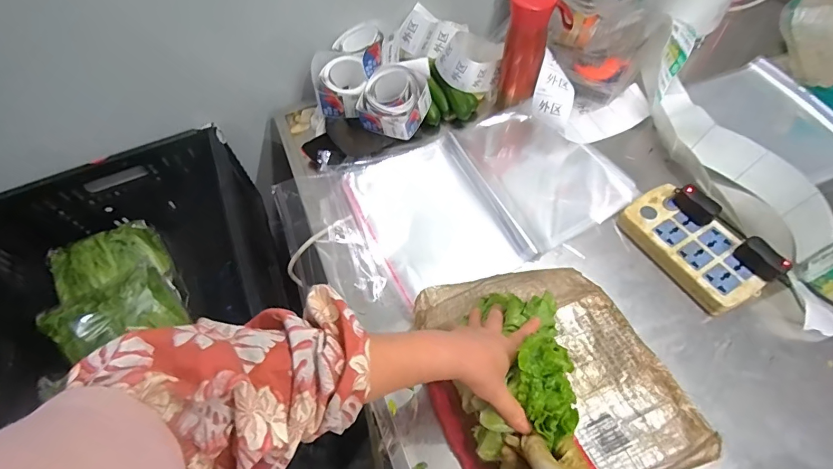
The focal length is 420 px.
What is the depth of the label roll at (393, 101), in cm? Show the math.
Endpoints: (409, 67), (376, 133)
Physical span ≈ 12.2 cm
Span in pixels = √((409 − 376)² + (133 − 67)²) = 74 px
Depth = focal length × physical span ÷ span in pixels = 420 × 12.2 ÷ 74 = 69.2 cm
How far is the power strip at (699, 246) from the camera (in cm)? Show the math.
Endpoints: (640, 196), (748, 299)
Physical span ≈ 20.7 cm
Span in pixels = √((748 − 640)² + (299 − 196)²) = 149 px
Depth = focal length × physical span ÷ span in pixels = 420 × 20.7 ÷ 149 = 58.3 cm
